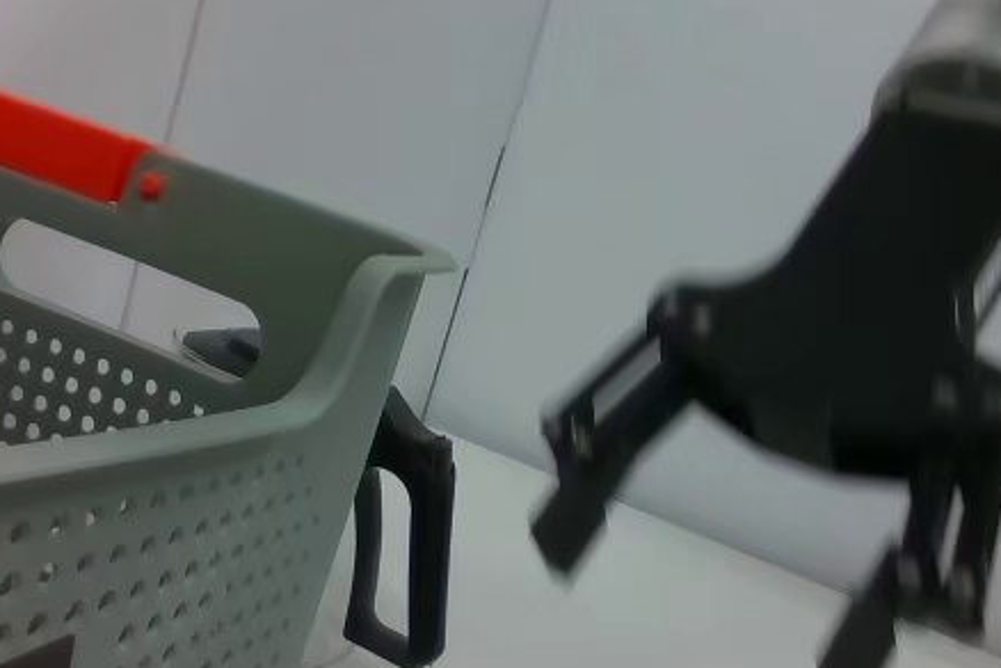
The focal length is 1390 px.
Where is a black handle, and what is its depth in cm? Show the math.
Location: (407, 451)
Opposite edges: (392, 661), (413, 415)
Apparent size = √((413 - 392)² + (661 - 415)²) = 247 px
Physical size ≈ 9.7 cm
Distance from the camera = focal length × physical size / apparent size = 1390 × 9.7 / 247 = 54.6 cm
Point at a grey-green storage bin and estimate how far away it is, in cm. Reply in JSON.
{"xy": [10, 646], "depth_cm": 25.8}
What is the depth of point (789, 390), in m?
0.38
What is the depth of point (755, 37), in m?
0.89
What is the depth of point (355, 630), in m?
0.54
